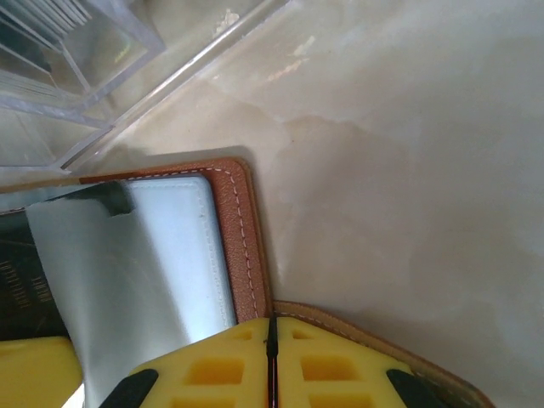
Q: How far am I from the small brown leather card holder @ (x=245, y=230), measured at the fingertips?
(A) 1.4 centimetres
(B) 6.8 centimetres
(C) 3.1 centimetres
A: (C)
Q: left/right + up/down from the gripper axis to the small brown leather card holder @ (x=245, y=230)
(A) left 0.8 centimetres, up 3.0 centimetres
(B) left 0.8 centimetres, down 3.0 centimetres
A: (A)
